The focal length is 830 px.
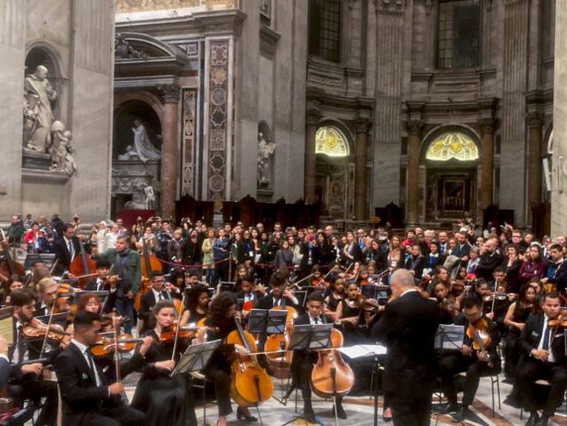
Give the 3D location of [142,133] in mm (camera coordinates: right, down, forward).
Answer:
(-5178, -2942, 30990)

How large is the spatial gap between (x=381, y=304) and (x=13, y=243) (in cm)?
871

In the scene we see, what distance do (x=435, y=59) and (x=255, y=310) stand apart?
3004cm

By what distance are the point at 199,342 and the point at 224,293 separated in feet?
2.87

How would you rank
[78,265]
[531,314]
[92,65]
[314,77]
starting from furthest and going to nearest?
1. [314,77]
2. [92,65]
3. [78,265]
4. [531,314]

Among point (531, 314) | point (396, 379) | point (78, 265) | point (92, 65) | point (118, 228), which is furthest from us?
point (92, 65)

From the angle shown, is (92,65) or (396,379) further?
(92,65)

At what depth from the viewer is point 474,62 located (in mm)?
36771

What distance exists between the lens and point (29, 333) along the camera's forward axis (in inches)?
322

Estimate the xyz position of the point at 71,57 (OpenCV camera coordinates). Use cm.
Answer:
(-515, -377, 2054)

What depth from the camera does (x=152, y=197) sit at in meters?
30.0

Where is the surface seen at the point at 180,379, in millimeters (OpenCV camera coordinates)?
(-926, 1503, 7549)

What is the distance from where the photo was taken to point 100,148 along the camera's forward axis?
21.4m

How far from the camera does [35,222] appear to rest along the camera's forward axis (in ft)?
59.5

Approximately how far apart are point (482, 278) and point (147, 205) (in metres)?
19.2

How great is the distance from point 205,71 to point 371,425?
72.0 feet

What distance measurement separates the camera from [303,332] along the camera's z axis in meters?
8.48

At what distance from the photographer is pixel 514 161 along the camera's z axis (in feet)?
113

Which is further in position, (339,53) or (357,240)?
(339,53)

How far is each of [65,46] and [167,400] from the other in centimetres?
1491

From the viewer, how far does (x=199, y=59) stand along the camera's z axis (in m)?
29.5

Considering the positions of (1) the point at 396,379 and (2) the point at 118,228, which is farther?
(2) the point at 118,228

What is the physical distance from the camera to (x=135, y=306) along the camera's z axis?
13.4 m
